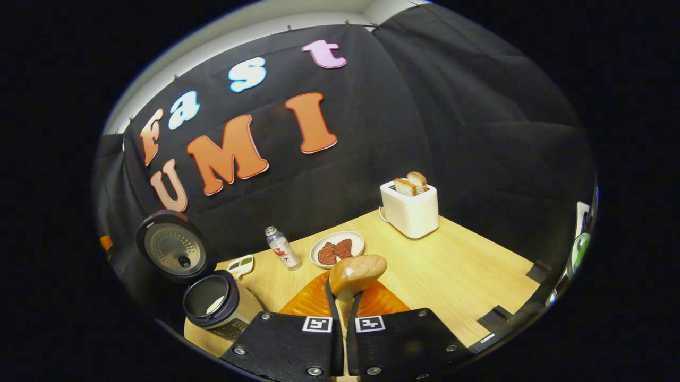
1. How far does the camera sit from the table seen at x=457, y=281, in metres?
0.27m
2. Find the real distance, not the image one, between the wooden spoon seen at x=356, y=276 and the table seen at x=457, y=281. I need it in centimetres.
36cm
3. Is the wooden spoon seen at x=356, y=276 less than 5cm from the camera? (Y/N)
N
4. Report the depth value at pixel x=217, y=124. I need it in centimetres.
54cm
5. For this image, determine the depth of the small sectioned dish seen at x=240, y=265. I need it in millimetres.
620mm
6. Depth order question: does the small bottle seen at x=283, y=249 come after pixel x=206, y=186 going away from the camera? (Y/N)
N
